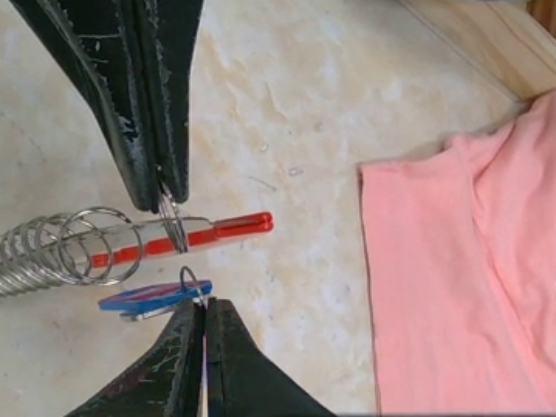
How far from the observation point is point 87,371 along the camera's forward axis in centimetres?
27.9

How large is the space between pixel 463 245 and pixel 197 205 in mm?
197

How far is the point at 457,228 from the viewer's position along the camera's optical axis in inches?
16.69

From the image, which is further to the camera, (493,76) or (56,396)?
(493,76)

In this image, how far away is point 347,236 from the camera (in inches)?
15.22

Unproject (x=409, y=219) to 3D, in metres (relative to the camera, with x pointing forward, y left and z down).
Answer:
(0.412, -0.086, 0.008)

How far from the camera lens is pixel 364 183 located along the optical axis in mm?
398

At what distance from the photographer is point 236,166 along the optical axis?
349 millimetres

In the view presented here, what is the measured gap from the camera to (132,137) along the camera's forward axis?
133mm

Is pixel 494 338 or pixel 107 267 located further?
pixel 494 338

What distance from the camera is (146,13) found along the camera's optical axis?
115 mm

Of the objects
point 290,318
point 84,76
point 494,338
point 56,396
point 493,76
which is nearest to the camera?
point 84,76

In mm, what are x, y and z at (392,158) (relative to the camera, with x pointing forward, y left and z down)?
(423, -77, -33)

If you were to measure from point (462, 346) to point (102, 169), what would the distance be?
26.8cm

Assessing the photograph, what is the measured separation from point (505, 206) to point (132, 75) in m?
0.383

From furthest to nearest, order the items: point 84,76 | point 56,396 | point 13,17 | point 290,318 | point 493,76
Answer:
point 493,76 → point 290,318 → point 13,17 → point 56,396 → point 84,76

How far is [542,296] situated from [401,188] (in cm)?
14.0

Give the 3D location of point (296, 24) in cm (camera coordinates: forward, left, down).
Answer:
(39.6, -1.1, -11.8)

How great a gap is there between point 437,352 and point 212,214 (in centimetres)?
18.4

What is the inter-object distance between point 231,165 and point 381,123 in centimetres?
12.8

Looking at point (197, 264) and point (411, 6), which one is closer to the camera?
point (197, 264)

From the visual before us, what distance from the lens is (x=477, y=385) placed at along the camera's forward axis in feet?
1.382

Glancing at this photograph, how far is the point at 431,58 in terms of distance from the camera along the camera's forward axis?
1.530ft
